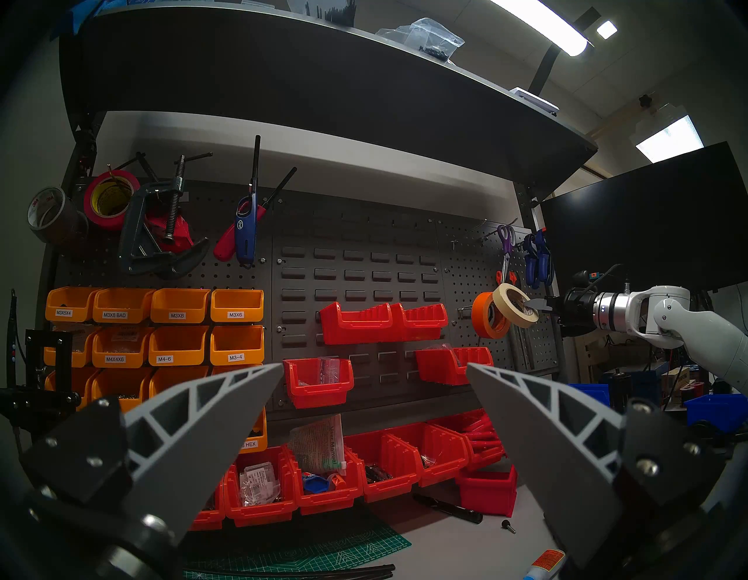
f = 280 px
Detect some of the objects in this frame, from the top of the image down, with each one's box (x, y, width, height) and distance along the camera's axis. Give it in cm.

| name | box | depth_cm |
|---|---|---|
| red tape roll | [84, 170, 56, 61] | 45.3 |
| beige masking tape roll | [493, 283, 46, 45] | 66.6 |
| orange plastic bin | [150, 288, 60, 36] | 48.9 |
| orange tape roll | [471, 292, 39, 47] | 67.4 |
| red plastic bin | [320, 302, 77, 43] | 51.0 |
| red plastic bin | [391, 303, 57, 38] | 55.3 |
| red plastic bin | [415, 347, 78, 38] | 58.7 |
| red plastic bin | [283, 358, 71, 51] | 56.2 |
| red plastic bin | [427, 409, 79, 62] | 65.8 |
| red plastic bin | [385, 422, 83, 65] | 53.0 |
| red plastic bin | [344, 431, 79, 72] | 50.0 |
| red plastic bin | [224, 447, 73, 80] | 36.5 |
| red plastic bin | [287, 449, 79, 66] | 42.4 |
| red plastic bin | [456, 465, 61, 52] | 46.6 |
| red plastic bin | [190, 476, 36, 55] | 32.1 |
| black utility knife | [413, 493, 70, 31] | 46.1 |
| green cutting mat | [180, 501, 231, 79] | 44.3 |

